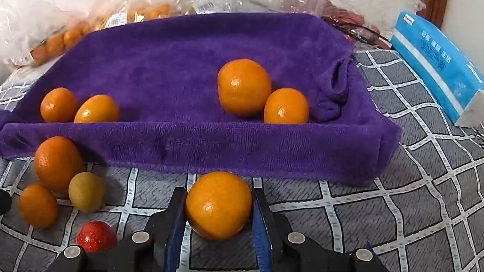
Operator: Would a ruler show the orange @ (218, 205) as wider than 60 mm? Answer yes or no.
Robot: no
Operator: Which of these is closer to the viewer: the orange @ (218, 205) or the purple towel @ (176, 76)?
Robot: The orange is nearer the lens.
